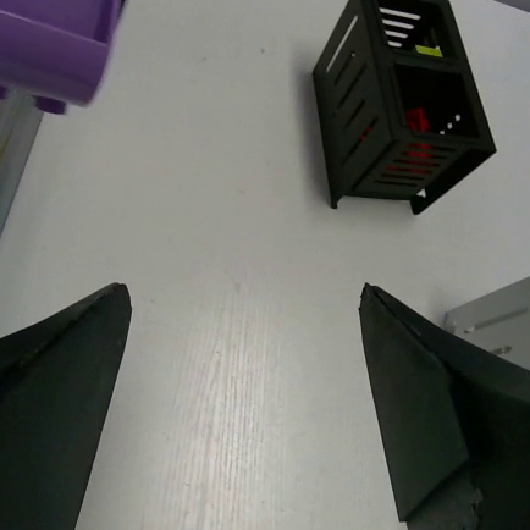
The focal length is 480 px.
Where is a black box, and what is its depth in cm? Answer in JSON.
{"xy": [362, 152], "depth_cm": 44.7}
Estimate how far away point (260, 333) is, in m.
0.43
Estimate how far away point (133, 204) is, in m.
0.45
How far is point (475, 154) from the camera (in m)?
0.44
